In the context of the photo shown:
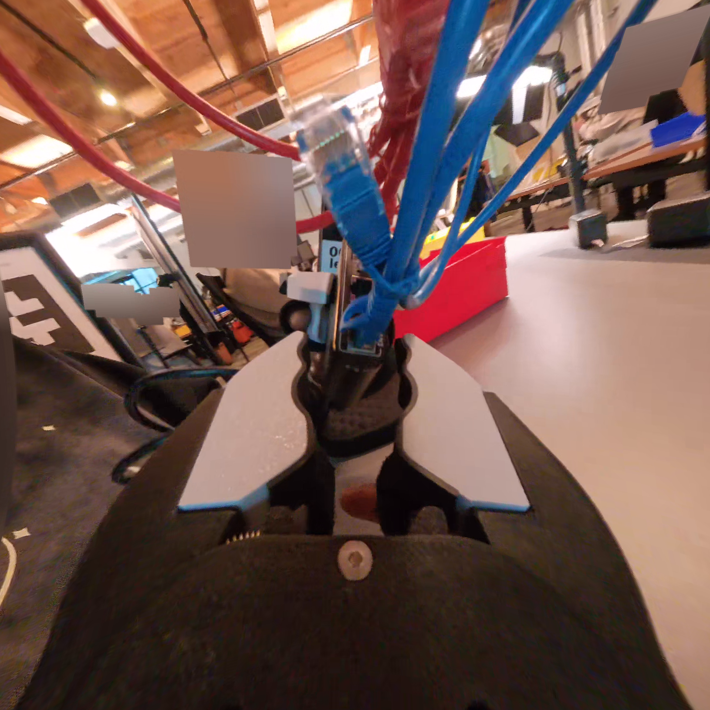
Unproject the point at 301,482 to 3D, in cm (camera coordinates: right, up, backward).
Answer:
(-1.3, -3.1, -7.2)

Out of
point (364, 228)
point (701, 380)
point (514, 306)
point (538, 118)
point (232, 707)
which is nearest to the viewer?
point (232, 707)

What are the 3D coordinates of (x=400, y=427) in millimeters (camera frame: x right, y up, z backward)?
(12, -20, -80)

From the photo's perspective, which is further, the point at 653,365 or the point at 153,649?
the point at 653,365

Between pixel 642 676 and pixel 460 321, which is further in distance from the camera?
pixel 460 321

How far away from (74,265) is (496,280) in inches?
221.48

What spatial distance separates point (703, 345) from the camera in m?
0.26

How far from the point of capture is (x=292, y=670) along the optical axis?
3.9 cm

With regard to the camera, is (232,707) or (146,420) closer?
(232,707)

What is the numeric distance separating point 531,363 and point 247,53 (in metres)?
5.25

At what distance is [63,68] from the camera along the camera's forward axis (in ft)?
9.44

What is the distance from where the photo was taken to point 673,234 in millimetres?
457

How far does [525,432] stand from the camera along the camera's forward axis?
0.08 meters

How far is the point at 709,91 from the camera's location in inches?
40.16

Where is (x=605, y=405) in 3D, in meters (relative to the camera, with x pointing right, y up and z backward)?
(0.207, -0.041, -0.247)

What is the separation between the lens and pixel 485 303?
51.6 centimetres

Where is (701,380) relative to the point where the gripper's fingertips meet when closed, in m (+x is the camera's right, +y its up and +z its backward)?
(0.269, -0.028, -0.087)

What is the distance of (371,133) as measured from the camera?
95 mm

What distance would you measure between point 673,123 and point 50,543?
8.580 ft

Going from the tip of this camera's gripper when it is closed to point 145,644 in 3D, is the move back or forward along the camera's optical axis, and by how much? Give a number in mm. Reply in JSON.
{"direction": "back", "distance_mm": 104}

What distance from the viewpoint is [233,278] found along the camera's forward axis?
1063 mm

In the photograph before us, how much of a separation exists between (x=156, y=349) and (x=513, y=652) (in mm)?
2503

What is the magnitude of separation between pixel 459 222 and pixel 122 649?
0.512 ft

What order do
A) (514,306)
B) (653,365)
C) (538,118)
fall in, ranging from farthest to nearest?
(538,118) → (514,306) → (653,365)

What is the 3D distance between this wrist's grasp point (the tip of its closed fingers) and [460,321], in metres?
0.41

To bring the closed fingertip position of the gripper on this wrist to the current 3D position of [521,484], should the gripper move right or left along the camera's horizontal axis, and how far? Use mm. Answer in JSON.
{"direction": "right", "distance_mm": 37}

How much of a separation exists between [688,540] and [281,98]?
5330 mm
